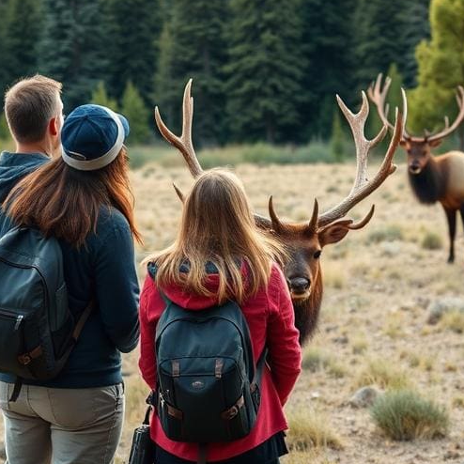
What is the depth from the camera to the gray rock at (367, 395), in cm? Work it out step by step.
Edges: (351, 396), (379, 396)
Actual span across the view ≈ 22.1 cm
Apparent span = 379 - 351 = 28 px
Focal length ≈ 900 px
Depth = focal length × actual span / apparent span = 900 × 22.1 / 28 = 710.4 cm
